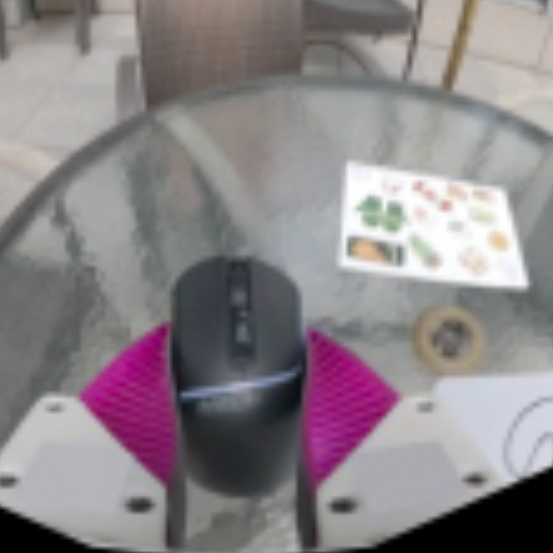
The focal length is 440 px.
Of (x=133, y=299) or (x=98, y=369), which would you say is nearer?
(x=98, y=369)

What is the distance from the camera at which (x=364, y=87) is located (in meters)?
0.618

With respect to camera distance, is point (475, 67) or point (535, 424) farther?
point (475, 67)

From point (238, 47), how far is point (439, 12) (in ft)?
6.112

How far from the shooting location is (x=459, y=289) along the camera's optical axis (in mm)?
421

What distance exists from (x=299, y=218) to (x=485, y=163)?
28.9 cm

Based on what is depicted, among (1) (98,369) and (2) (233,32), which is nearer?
(1) (98,369)

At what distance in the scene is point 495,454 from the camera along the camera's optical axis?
0.320 metres

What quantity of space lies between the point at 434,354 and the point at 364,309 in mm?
79

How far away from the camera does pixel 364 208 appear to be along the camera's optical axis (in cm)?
47.3

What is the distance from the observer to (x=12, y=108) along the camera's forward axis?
5.647 feet

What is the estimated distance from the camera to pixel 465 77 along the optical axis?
7.356 ft

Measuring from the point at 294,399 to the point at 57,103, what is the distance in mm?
2083

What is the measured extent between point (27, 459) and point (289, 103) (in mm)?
577

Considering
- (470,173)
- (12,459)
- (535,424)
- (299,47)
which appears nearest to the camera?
(12,459)

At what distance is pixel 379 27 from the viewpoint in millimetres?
1691

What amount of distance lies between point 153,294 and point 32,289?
0.119 meters

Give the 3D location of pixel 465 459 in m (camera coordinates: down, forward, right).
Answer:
(0.045, 0.087, 0.043)

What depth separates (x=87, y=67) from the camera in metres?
1.958

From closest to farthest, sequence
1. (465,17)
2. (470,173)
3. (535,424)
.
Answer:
(535,424) → (470,173) → (465,17)

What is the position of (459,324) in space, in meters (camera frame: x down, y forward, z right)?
(0.054, 0.396, 0.174)

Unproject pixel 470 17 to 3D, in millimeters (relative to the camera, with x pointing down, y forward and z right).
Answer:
(-606, 885, 510)

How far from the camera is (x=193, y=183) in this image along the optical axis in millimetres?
473
